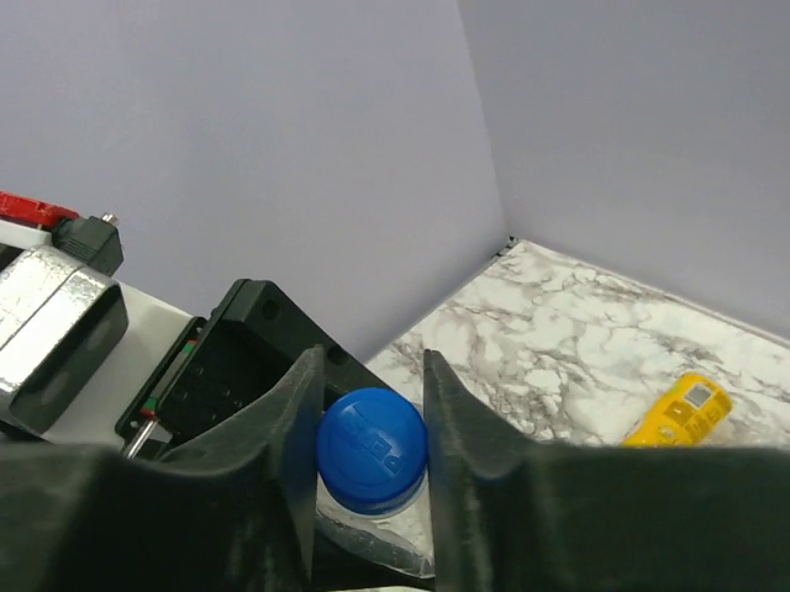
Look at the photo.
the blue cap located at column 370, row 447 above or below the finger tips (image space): below
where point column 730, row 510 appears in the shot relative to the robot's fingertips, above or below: below
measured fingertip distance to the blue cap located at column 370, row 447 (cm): 3.5
